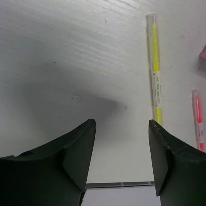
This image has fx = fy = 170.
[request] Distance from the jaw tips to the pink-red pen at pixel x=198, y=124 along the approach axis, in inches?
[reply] 2.2 inches.
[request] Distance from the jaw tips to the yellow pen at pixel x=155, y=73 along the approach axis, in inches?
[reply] 2.4 inches.
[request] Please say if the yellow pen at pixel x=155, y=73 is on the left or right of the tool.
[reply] Right.
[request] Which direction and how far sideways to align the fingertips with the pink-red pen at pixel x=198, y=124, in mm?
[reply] Right by 112 millimetres.
